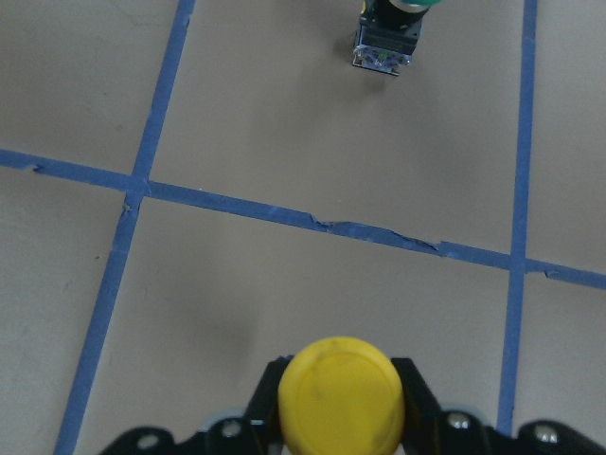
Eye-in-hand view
Q: Okay, the point at x=130, y=313 versus the point at x=529, y=97: which one's closer to the camera?
a: the point at x=529, y=97
b: the point at x=130, y=313
A: b
Q: Based on this photo, what's the distance between the point at x=407, y=288 and the point at x=529, y=97?
a: 6 in
b: 12 in
A: a
Q: What depth would a depth sensor at the camera report for the point at x=274, y=416?
a: 5 in
b: 9 in
A: a
Q: In this picture, how far from the camera is the point at x=61, y=327?
a: 4 in
b: 9 in
A: b
Q: From the viewpoint of this shot, is the point at x=431, y=372 under 20 in away?
a: Yes
b: No
A: a
Q: What's the camera's distance to the point at x=407, y=288?
a: 3 in
b: 10 in
c: 6 in
A: b
